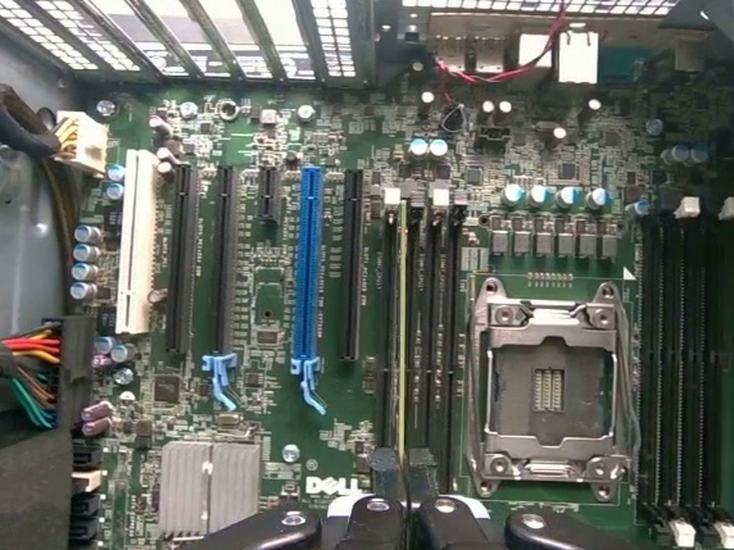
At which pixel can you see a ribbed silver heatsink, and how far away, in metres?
(212, 485), 0.236 metres

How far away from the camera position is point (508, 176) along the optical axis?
0.806ft

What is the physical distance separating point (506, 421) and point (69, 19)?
0.826 ft

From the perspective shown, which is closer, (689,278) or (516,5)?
(516,5)

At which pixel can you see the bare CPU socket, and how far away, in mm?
(551,383), 240 mm

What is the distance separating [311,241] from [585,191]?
136mm

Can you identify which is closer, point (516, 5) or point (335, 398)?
point (516, 5)

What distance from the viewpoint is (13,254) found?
0.220 meters

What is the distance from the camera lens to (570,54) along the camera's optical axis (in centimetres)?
21.8

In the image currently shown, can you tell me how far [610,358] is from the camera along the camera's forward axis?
23.8cm

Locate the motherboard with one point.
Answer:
[570,177]

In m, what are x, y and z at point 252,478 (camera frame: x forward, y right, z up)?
(0.238, -0.054, -0.096)

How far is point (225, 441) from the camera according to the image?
0.245 m

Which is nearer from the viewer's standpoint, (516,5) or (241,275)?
(516,5)

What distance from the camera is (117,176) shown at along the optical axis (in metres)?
0.244

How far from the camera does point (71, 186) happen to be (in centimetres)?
24.2

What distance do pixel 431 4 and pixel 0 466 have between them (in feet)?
0.799

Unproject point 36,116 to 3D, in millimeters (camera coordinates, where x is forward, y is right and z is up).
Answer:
(223, -146, 70)

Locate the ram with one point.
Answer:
[403,331]

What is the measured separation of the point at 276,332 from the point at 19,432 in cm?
11.4

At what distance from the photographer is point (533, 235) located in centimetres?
24.3
